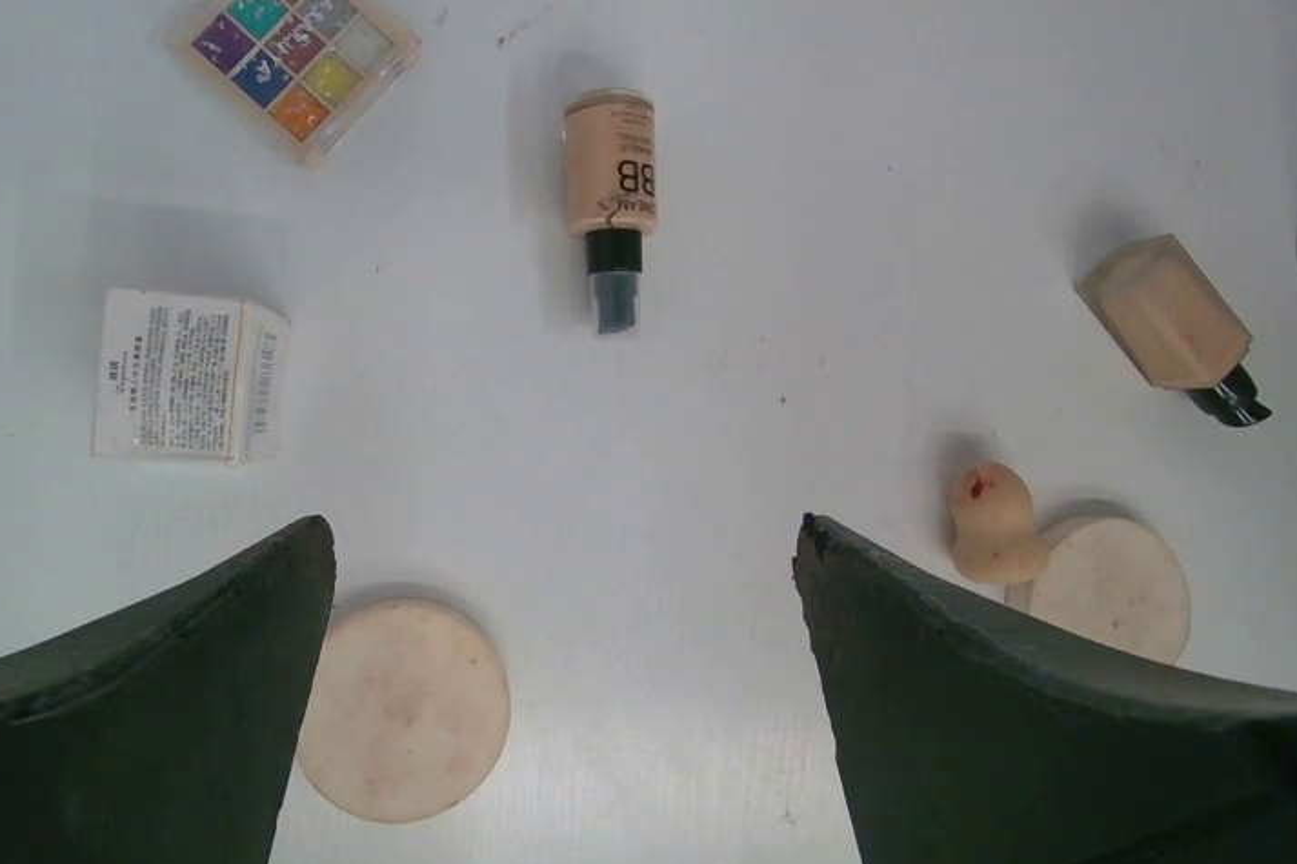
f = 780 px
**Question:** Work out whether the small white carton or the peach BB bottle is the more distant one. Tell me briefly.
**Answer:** The farther one is the peach BB bottle.

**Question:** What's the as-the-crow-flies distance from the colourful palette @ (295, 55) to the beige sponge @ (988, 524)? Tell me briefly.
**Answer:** Approximately 35cm.

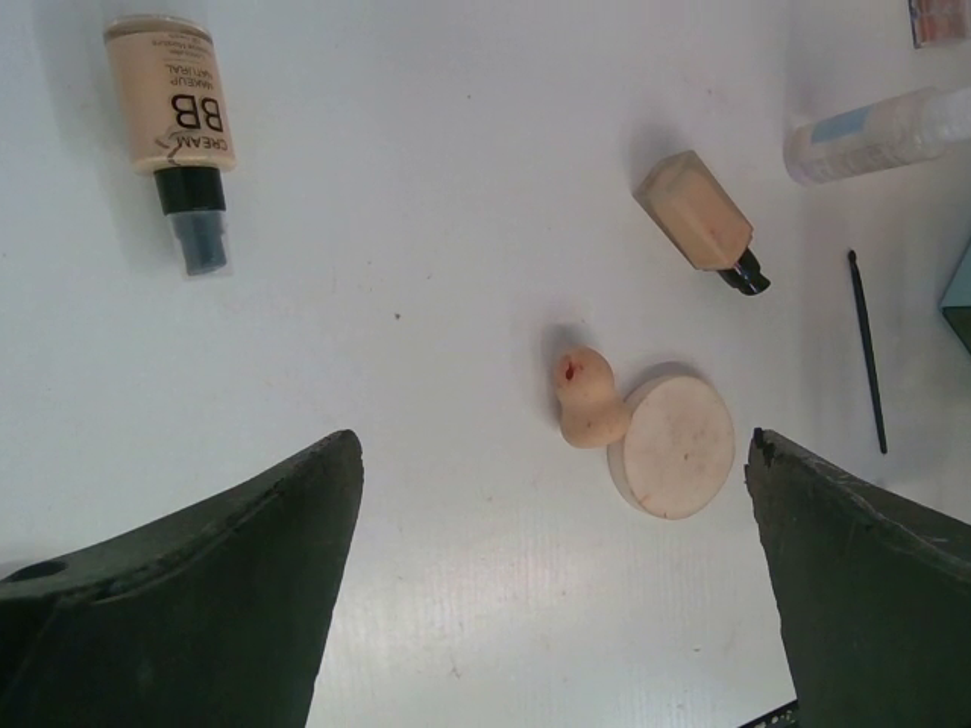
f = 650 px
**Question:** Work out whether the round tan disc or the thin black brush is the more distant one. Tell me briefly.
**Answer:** The farther one is the thin black brush.

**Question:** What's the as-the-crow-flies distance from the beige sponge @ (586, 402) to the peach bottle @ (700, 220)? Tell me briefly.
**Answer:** Approximately 13cm.

